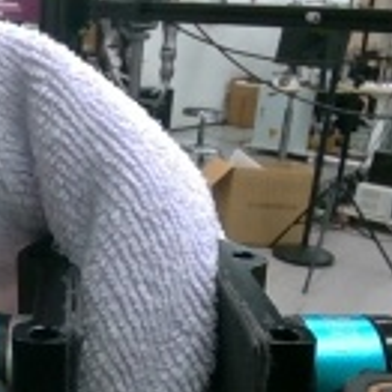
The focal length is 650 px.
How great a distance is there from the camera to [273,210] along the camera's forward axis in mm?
3011

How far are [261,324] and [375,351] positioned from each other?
18 millimetres

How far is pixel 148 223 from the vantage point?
8.4 cm

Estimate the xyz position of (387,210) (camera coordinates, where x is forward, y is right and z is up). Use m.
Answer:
(3.370, 0.901, -0.083)

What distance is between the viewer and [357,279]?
275.9 cm

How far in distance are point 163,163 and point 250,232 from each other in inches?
115.56

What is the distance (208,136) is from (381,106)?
1479mm

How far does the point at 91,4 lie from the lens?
4.721 feet

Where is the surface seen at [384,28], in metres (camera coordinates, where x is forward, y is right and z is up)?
(1.176, 0.300, 0.272)

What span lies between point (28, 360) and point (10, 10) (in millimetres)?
3950

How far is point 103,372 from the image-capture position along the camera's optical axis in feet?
0.256

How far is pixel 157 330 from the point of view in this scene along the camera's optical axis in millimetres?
80

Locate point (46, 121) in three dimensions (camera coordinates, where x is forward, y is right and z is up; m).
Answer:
(0.087, -0.020, 0.010)

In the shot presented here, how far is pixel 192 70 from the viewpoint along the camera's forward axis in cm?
490.3

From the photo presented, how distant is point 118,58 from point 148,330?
12.480 ft

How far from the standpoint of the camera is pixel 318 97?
3.777 metres

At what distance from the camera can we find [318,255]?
2.877m

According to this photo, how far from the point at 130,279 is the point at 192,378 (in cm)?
1.5
